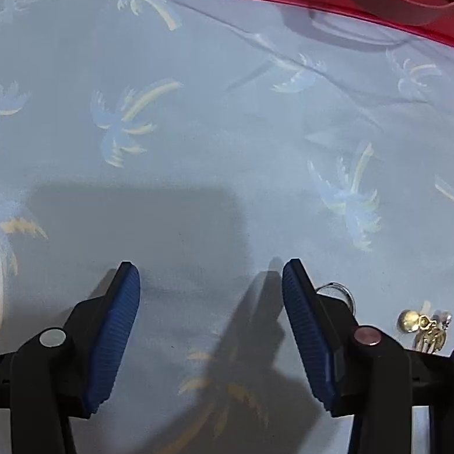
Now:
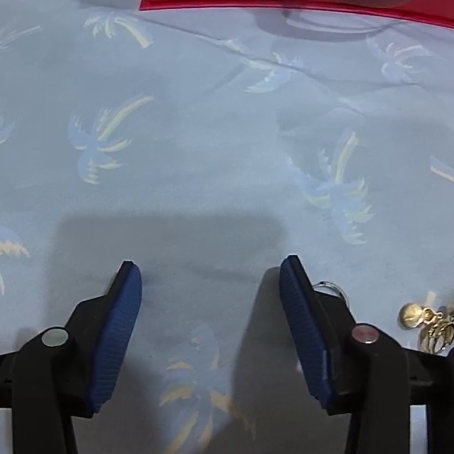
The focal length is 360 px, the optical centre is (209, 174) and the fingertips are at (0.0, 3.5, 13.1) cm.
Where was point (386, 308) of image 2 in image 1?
[385, 314]
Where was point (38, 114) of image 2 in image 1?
[57, 86]
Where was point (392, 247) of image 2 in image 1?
[396, 258]
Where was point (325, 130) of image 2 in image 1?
[345, 139]
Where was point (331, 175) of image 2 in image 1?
[348, 184]
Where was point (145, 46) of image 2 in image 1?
[173, 28]
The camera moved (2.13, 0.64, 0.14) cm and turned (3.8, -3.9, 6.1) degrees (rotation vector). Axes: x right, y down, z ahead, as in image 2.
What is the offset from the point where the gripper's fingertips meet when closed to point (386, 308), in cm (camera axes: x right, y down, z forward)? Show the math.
In image 1: (385, 314)
Lens distortion: too large to triangulate
Estimated depth: about 11.6 cm
Right of the camera: about 6.6 cm
Down from the camera: about 5.0 cm
From the fingertips = (right, down, depth) - fingertips = (6.6, 5.0, 11.6) - (0.0, 3.5, 13.1) = (6.6, 1.5, -1.5) cm
Would the fingertips close on that exact spot? no
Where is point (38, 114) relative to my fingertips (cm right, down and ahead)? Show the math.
In image 1: (57, 86)
Lens distortion: too large to triangulate
Estimated depth: about 17.4 cm
Right of the camera: about -9.1 cm
Down from the camera: about -3.2 cm
From the fingertips = (right, down, depth) - fingertips = (-9.1, -3.2, 17.4) - (0.0, 3.5, 13.1) = (-9.1, -6.7, 4.3) cm
Would the fingertips close on that exact spot? no
